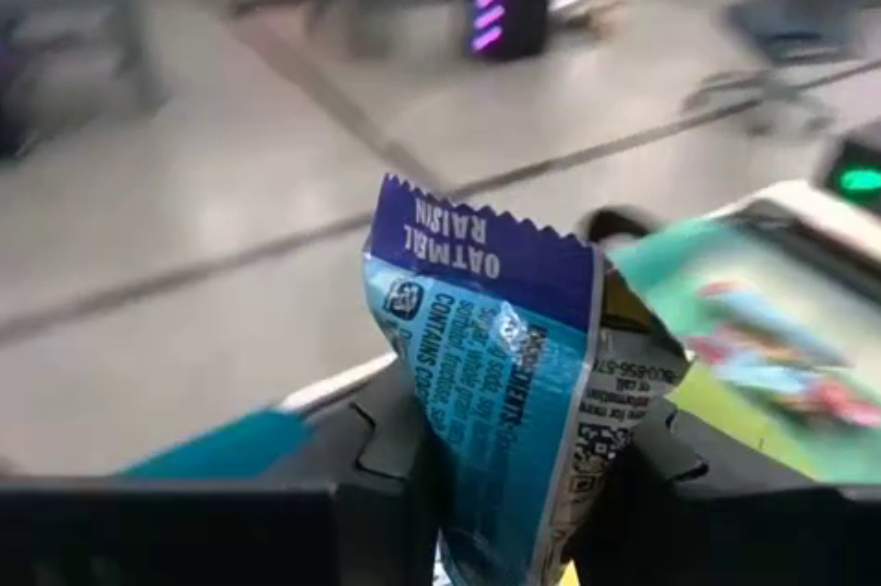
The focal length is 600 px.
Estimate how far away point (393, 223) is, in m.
0.075
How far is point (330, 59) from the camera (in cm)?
381.5
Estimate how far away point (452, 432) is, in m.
0.070
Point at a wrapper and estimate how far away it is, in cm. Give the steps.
Pixel: (537, 349)
Edges: (418, 395), (662, 324)
Apparent span = sqrt((662 - 418)^2 + (395 - 324)^2) = 254 px
True span: about 3.0 cm
Depth = focal length * true span / apparent span = 600 * 3.0 / 254 = 7.1 cm
